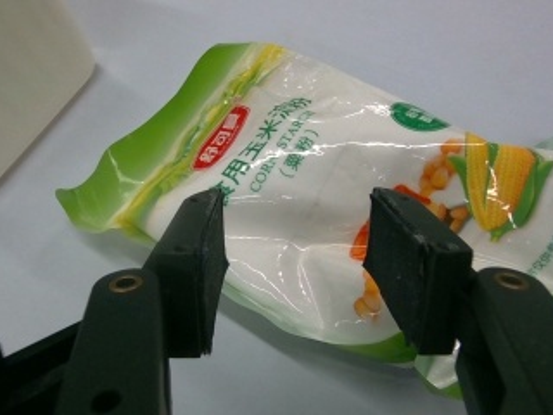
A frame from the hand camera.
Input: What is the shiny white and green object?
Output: A bag of corn starch
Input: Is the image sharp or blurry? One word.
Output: Blurry
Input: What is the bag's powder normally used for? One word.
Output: Cooking
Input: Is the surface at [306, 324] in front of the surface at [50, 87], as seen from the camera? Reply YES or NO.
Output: YES.
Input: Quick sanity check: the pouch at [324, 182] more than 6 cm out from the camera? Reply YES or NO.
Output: YES.
